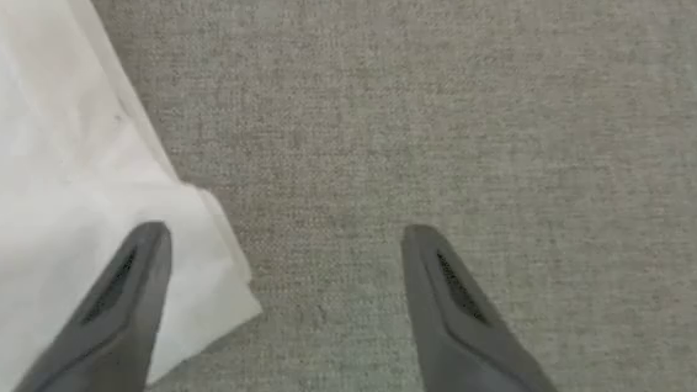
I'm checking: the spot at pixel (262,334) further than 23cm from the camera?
no
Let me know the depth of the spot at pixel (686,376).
Depth: 14.2cm.
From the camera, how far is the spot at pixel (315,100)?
Somewhere near 13.7cm.
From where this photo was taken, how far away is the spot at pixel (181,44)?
About 13.4cm from the camera.
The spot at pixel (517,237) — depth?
13.9cm from the camera.
